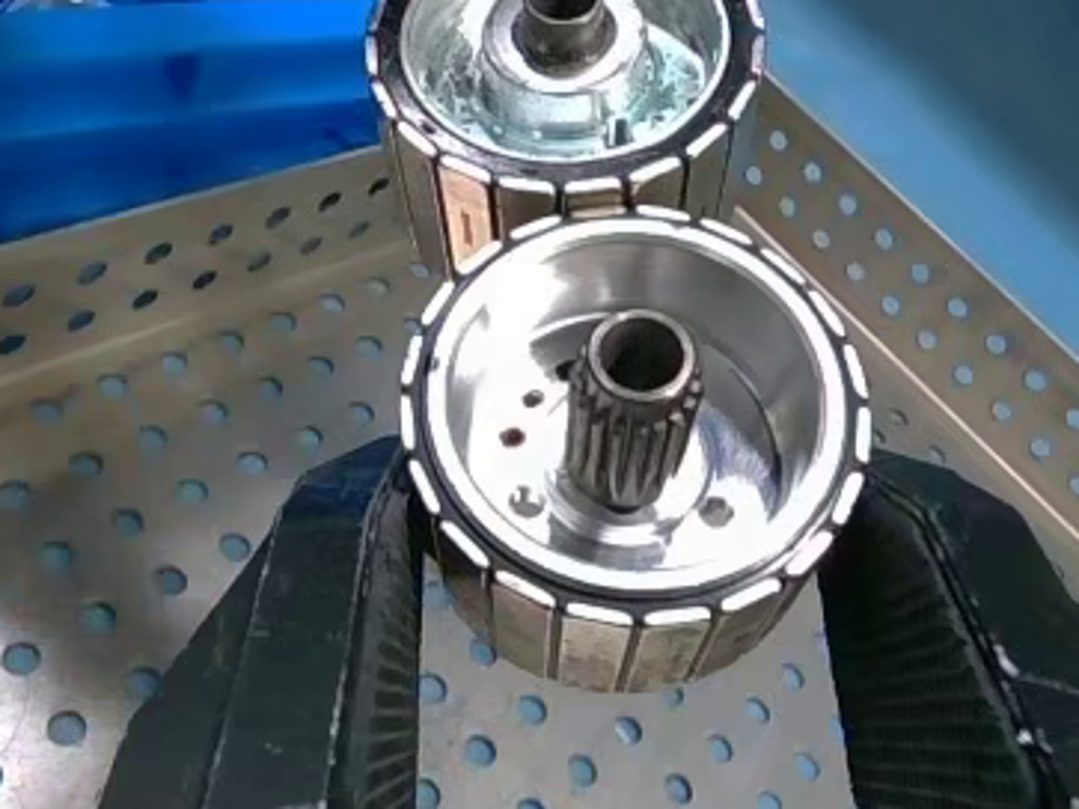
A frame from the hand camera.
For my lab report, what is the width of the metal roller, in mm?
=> approximately 34 mm
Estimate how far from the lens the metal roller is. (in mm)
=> approximately 85 mm
